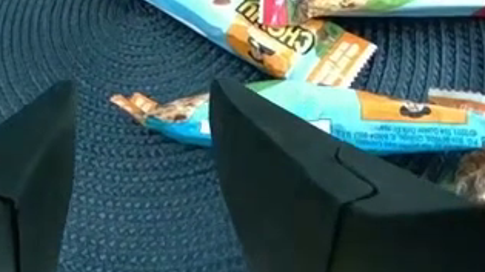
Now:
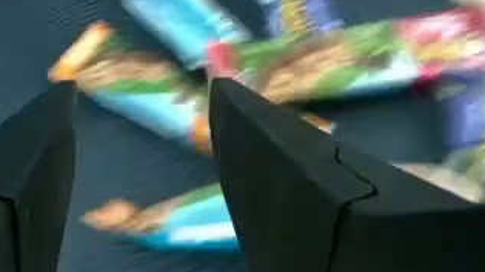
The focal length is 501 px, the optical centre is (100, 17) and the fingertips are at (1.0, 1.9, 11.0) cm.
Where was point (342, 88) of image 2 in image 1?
[398, 6]
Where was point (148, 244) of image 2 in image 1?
[175, 135]
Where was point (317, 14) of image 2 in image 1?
out of view
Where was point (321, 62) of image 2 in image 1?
out of view
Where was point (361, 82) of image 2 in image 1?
[420, 2]
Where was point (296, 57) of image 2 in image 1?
out of view
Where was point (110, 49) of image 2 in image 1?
out of view
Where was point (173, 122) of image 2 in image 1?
[210, 21]
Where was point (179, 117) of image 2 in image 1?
[217, 18]
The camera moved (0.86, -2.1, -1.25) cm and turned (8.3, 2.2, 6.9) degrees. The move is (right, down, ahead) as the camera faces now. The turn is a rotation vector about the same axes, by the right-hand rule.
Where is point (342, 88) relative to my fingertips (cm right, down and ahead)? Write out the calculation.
Same point in image 1: (398, 6)
Lens distortion: small
Corrected for the turn = (398, 6) rotated by (-8.3, -2.2, -6.9) degrees = (374, 44)
Shift in y = 44 - 88 = -44 px
Pixels from centre = 44 - 17 = 27 px
Depth = (focal length × move down - pixels from centre × move ahead) / shift = (501 × (-2.1) - 27 × (-1.25)) / (-44) = (-1052.1 - (-33.75)) / (-44) = -1018.35 / (-44) = 23.1 cm
Right of the camera = (x - centre x) × depth / focal length = (342 - 100) × 23.1 / 501 = 11.2 cm
Down from the camera = (y - centre y) × depth / focal length = (88 - 17) × 23.1 / 501 = 3.3 cm
Offset = (right, down, depth) - fingertips = (11.2, 3.3, 23.1) - (1.0, 1.9, 11.0) = (10.2, 1.4, 12.1) cm
Between the fingers? no
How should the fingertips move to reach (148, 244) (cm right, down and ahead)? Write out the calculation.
Same point in image 1: (175, 135)
Lens distortion: small
Corrected for the turn = (175, 135) rotated by (-8.3, -2.2, -6.9) degrees = (177, 204)
Shift in y = 204 - 244 = -40 px
Pixels from centre = 204 - 17 = 187 px
Depth = (focal length × move down - pixels from centre × move ahead) / shift = (501 × (-2.1) - 187 × (-1.25)) / (-40) = (-1052.1 - (-233.75)) / (-40) = -818.35 / (-40) = 20.5 cm
Right of the camera = (x - centre x) × depth / focal length = (148 - 100) × 20.5 / 501 = 2.0 cm
Down from the camera = (y - centre y) × depth / focal length = (244 - 17) × 20.5 / 501 = 9.3 cm
Offset = (right, down, depth) - fingertips = (2.0, 9.3, 20.5) - (1.0, 1.9, 11.0) = (1.0, 7.4, 9.5) cm
Between the fingers? no
